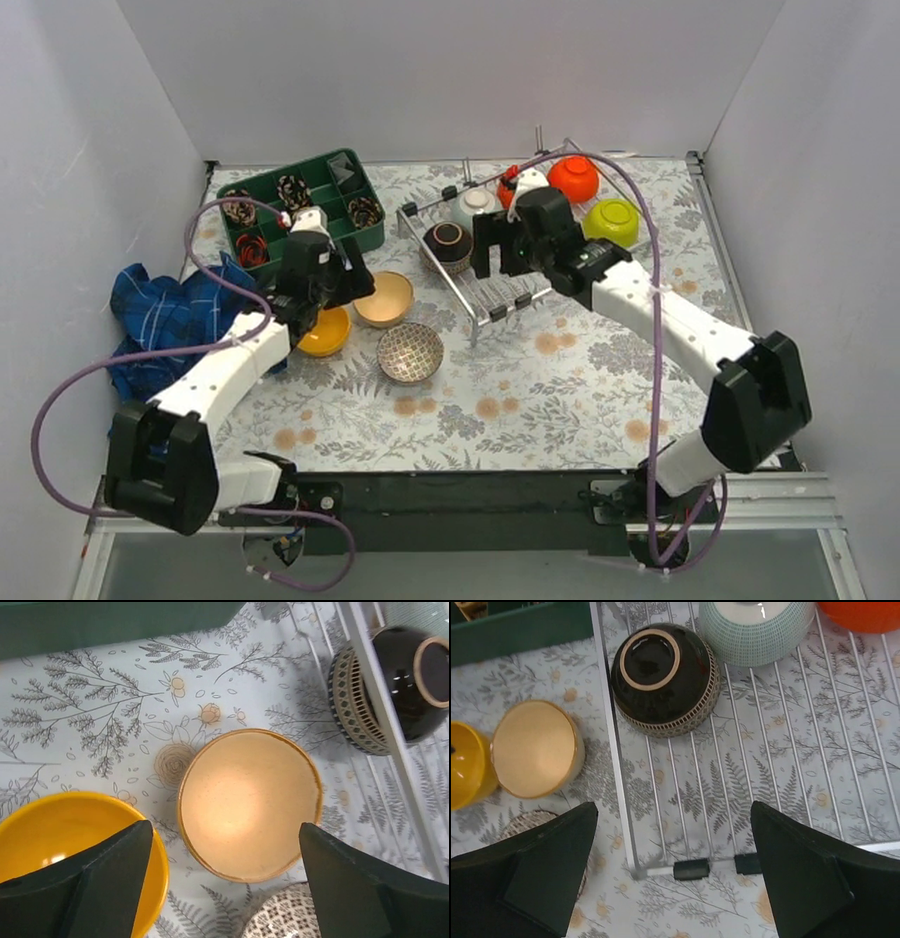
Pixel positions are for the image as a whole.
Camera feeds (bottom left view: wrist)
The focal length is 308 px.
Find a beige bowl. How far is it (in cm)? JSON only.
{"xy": [249, 804], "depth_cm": 27.4}
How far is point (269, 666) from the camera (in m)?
0.296
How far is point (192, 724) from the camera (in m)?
0.271
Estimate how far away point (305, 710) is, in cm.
31.0
